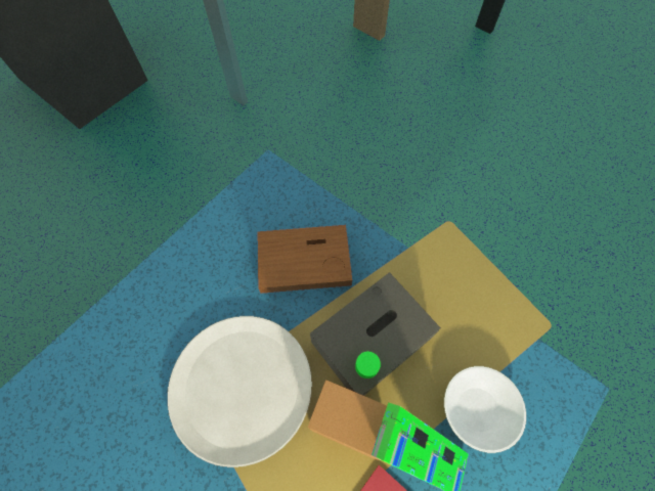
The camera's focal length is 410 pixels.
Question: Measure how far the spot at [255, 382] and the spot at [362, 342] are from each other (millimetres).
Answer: 202

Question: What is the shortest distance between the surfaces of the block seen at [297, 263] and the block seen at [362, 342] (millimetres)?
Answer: 39

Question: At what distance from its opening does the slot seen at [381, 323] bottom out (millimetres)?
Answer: 29

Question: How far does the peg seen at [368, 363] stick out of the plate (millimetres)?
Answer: 27

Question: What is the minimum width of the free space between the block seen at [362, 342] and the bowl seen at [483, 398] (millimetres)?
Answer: 70

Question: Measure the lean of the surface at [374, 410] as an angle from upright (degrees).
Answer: 90

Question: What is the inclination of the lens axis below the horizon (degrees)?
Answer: 64

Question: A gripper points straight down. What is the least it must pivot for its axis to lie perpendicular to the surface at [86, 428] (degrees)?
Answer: 0

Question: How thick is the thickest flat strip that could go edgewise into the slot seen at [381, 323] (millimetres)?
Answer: 18

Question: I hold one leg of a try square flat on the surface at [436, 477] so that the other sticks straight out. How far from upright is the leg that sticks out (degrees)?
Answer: 54

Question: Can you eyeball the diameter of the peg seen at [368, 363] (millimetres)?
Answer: 37

